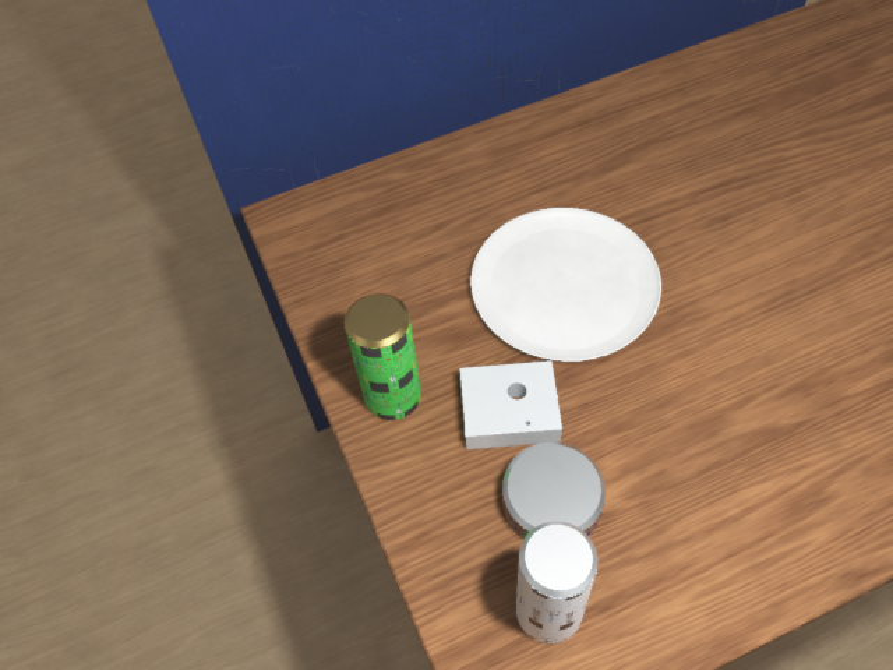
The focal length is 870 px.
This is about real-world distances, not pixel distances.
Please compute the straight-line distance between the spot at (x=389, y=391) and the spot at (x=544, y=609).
~23 centimetres
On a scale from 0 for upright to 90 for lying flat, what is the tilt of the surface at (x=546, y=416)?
~90°
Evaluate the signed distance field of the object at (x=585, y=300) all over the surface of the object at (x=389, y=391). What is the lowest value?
~9 centimetres
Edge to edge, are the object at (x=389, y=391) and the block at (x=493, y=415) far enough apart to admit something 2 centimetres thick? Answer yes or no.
yes
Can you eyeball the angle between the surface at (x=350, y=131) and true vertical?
~0°
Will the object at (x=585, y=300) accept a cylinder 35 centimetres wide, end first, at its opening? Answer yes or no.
no
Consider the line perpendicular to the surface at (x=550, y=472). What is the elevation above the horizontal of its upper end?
~90°
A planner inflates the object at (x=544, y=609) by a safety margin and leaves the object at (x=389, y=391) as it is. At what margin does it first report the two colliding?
~19 centimetres
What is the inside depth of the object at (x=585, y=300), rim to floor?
~1 centimetre
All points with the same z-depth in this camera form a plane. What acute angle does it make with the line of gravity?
~57°
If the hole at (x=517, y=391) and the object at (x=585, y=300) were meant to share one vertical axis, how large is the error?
~14 centimetres
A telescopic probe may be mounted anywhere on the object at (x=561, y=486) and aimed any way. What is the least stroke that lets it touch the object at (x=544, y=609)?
~2 centimetres
